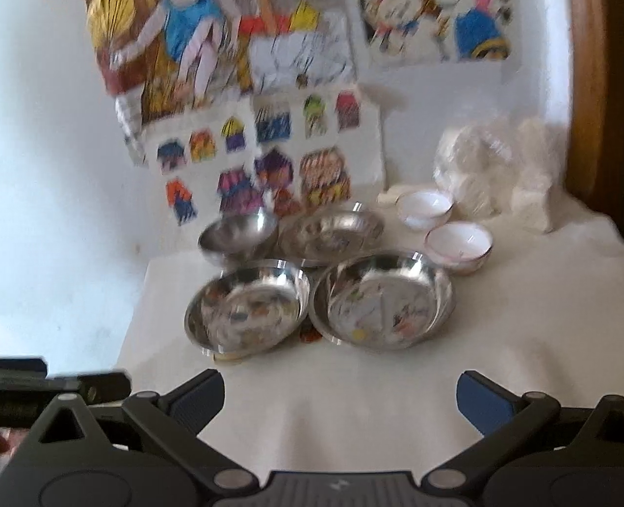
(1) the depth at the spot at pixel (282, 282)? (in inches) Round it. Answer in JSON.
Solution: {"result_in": 19}
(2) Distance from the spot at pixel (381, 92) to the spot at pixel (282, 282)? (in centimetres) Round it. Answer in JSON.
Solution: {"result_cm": 32}
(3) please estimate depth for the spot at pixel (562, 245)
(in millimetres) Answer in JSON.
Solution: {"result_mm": 416}
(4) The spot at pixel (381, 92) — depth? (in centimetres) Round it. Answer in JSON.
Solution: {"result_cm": 51}
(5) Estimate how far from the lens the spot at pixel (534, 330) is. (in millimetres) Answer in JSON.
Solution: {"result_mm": 326}
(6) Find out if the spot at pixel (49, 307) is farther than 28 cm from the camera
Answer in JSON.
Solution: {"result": true}
